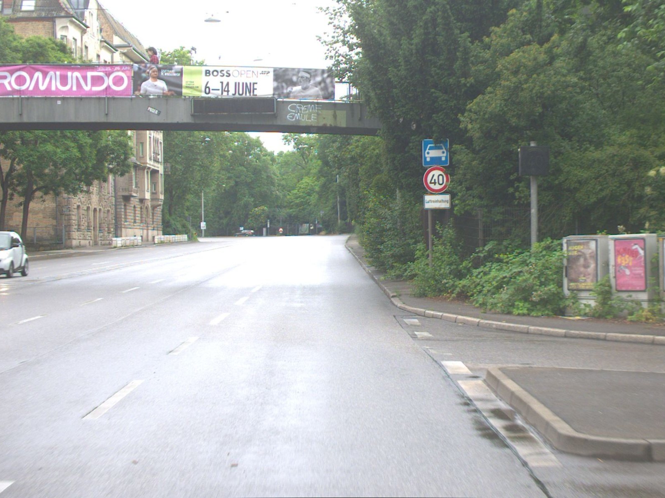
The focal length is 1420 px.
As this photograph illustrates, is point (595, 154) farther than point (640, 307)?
Yes

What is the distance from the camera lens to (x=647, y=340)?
20937 mm

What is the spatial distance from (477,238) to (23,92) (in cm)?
1496

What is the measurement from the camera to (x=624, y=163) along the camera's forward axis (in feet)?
92.9

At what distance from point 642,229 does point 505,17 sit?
6.46m

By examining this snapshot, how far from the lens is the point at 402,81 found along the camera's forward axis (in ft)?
106

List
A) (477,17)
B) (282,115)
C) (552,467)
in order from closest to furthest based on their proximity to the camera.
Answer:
(552,467) < (477,17) < (282,115)

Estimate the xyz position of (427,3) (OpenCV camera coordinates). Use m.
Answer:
(2.07, -5.32, 31.02)

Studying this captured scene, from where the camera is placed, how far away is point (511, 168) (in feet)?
96.8

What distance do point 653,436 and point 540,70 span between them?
62.9 feet

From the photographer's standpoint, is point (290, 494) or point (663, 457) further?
point (663, 457)

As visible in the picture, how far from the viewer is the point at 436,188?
1227 inches

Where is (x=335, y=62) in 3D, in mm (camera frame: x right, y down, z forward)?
(91, -5285, 40413)

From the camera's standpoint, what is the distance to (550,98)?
91.8ft

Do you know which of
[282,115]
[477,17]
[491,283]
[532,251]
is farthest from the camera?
[282,115]

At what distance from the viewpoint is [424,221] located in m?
38.5

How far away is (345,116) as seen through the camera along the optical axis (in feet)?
140

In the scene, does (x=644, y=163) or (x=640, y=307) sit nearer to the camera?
(x=640, y=307)

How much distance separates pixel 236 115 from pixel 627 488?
34.2 meters

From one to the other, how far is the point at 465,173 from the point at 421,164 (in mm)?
1128

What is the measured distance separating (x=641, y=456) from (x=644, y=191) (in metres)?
19.5

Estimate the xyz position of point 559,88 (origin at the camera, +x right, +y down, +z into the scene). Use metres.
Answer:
(4.46, -3.14, 27.94)

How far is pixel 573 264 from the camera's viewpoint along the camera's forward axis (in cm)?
2507
